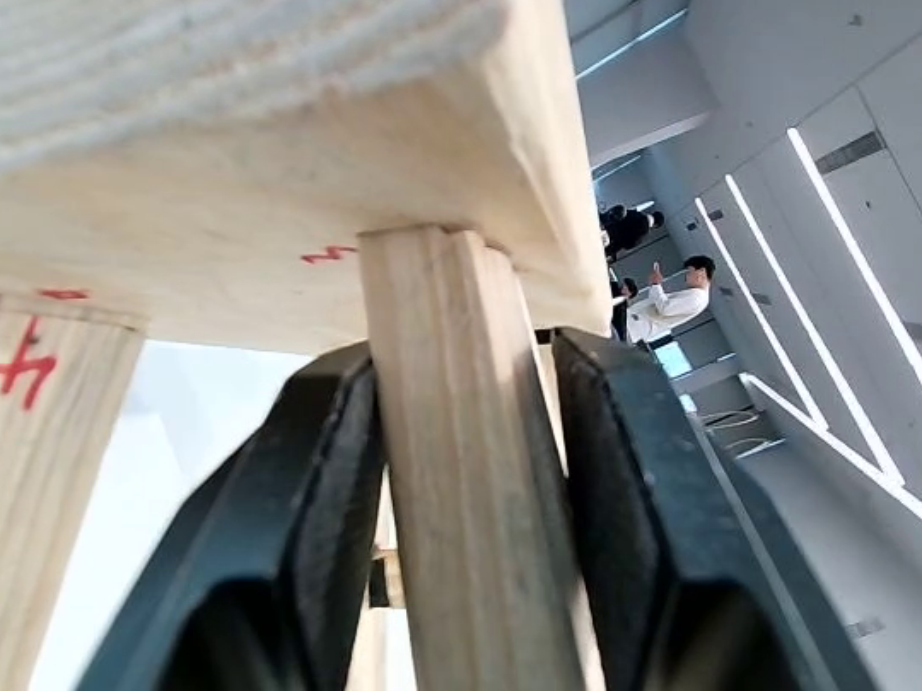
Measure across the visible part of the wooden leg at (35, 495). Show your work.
Real span ≈ 8.1 cm
Endpoints: (35, 301), (35, 659)
Span in pixels = 659 − 301 = 358 px
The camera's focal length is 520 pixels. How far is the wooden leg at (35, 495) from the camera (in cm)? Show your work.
Depth = focal length × real span / span in pixels = 520 × 8.1 / 358 = 11.8 cm
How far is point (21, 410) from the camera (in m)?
0.117
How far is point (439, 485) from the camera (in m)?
0.076
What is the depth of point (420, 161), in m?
0.065
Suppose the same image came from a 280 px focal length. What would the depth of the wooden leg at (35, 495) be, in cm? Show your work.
Depth = focal length × real span / span in pixels = 280 × 8.1 / 358 = 6.3 cm
